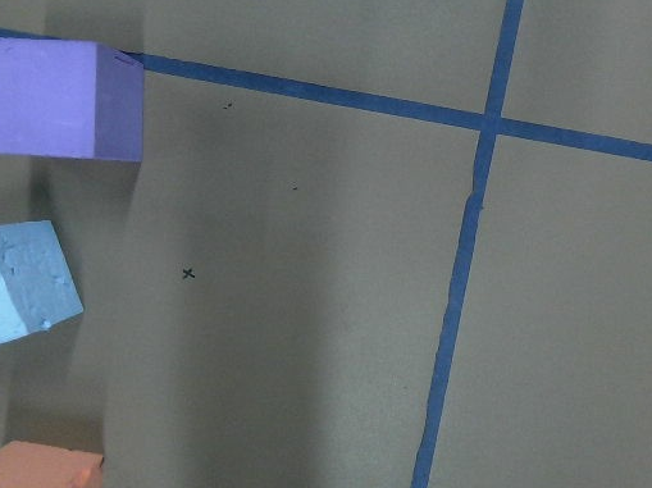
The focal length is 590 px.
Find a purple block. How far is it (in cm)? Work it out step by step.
Location: (65, 99)
Edge pixels: (61, 156), (65, 41)
Span in pixels = sqrt((65 - 61)**2 + (156 - 41)**2) = 115 px
Actual span ~ 5.8 cm
Depth = focal length * actual span / span in pixels = 590 * 5.8 / 115 = 29.8 cm
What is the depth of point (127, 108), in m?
0.338
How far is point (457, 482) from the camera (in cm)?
36.6
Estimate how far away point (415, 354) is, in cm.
36.3
